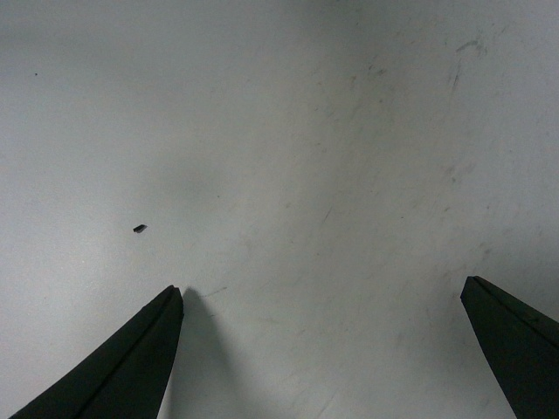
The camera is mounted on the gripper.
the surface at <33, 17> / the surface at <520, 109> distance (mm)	176
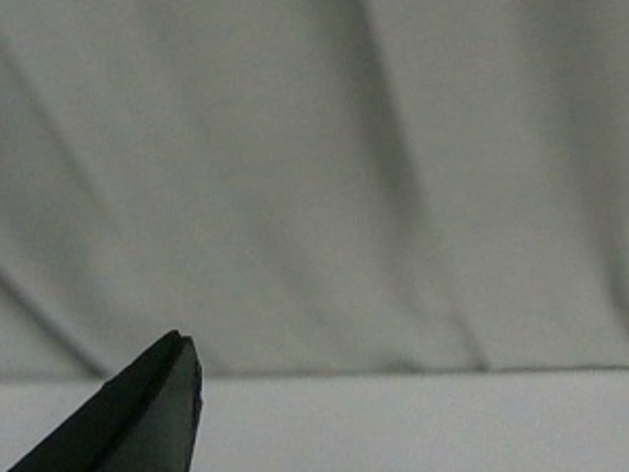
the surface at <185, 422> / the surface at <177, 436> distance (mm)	3
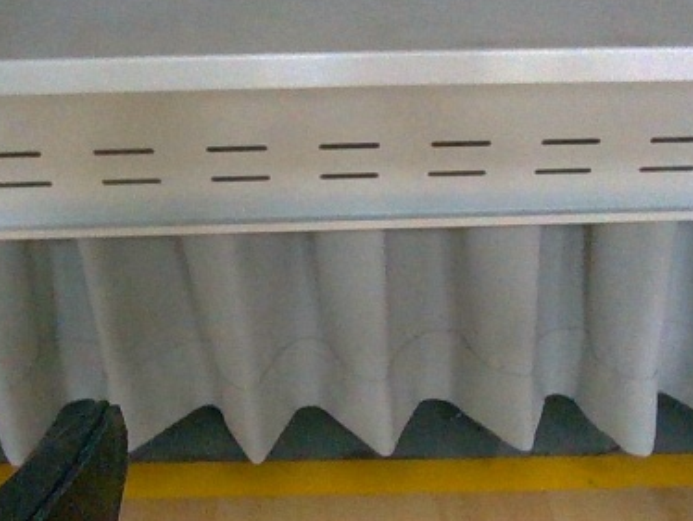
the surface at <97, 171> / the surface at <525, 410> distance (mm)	429
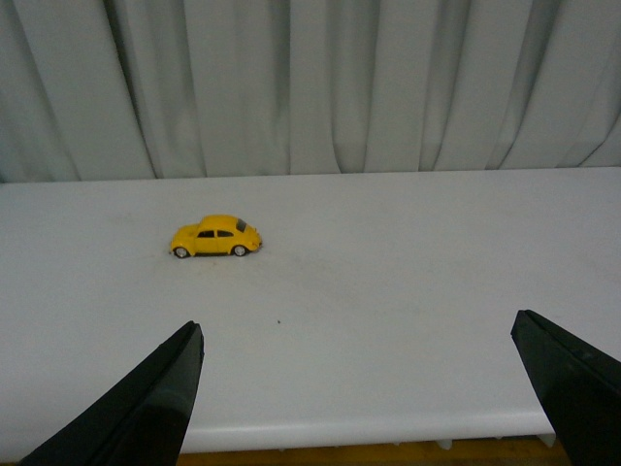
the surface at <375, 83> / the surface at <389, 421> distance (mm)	482
